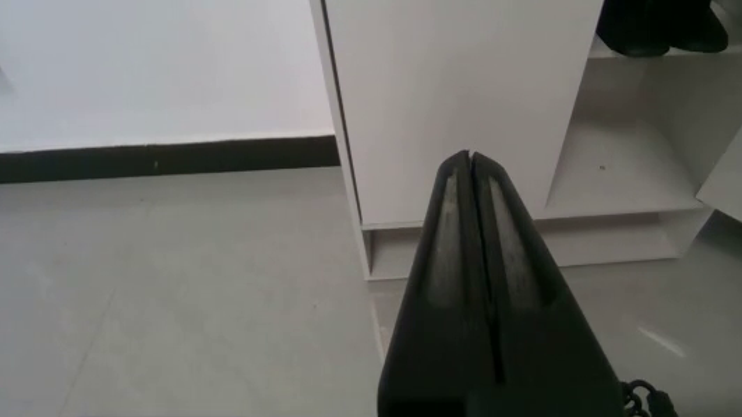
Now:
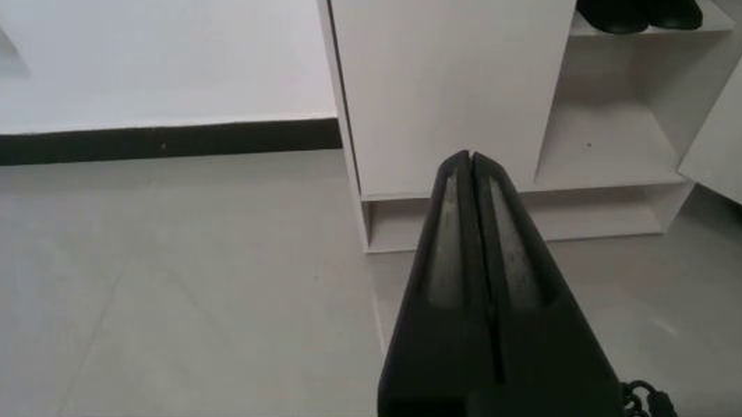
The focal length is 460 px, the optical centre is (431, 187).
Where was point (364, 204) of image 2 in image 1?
[365, 232]
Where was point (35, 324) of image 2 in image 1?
[16, 357]
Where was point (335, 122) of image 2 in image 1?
[332, 139]
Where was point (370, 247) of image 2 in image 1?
[371, 275]
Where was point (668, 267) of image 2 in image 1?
[685, 296]
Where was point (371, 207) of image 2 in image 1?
[373, 235]
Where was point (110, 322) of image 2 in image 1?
[96, 356]
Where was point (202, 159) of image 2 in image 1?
[197, 177]
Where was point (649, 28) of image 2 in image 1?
[670, 50]
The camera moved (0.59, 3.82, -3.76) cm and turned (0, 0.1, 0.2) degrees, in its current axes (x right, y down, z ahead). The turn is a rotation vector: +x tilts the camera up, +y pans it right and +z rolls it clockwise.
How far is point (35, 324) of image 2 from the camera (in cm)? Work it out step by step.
Same point in image 1: (16, 357)
Lens distortion: small
With the camera's turn undone = (16, 357) rotated by (0, -0.1, -0.2) degrees = (15, 359)
Parallax in y = 359 - 324 = 35 px
Pixels from centre = 359 - 187 = 172 px
Depth = (focal length * move down - pixels from centre * move ahead) / parallax = (460 * 3.82 - 172 * (-3.76)) / 35 = (1757.2 - (-646.72)) / 35 = 2403.92 / 35 = 68.7 cm
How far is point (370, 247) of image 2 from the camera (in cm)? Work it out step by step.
Same point in image 1: (371, 275)
Lens distortion: small
With the camera's turn undone = (371, 275) rotated by (0, -0.1, -0.2) degrees = (370, 275)
Parallax in y = 275 - 247 = 28 px
Pixels from centre = 275 - 187 = 88 px
Depth = (focal length * move down - pixels from centre * move ahead) / parallax = (460 * 3.82 - 88 * (-3.76)) / 28 = (1757.2 - (-330.88)) / 28 = 2088.08 / 28 = 74.6 cm
